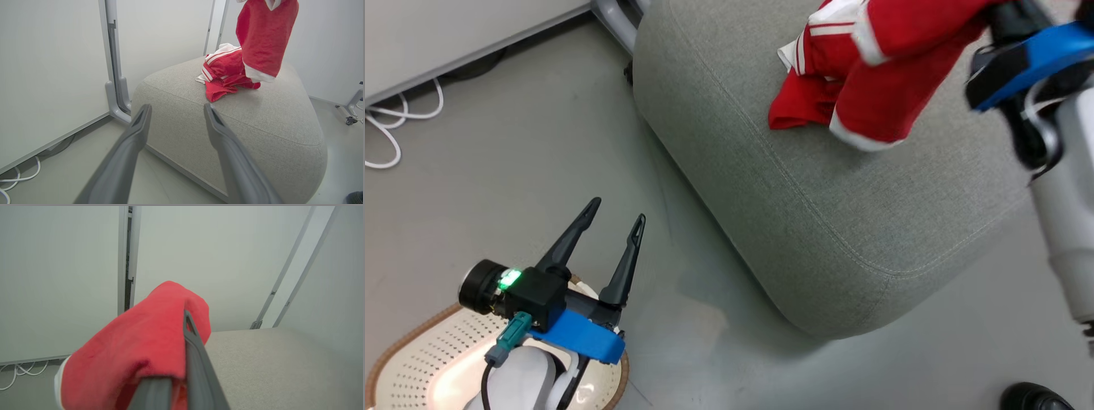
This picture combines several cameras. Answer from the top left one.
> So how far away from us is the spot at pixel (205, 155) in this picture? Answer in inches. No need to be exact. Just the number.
14
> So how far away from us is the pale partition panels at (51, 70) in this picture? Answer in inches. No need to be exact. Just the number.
18
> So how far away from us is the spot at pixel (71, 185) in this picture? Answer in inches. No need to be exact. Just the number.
18
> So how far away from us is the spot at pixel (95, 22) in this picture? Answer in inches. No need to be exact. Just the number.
20
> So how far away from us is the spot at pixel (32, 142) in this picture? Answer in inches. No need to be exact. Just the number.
18
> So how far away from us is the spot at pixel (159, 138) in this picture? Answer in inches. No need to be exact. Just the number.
18
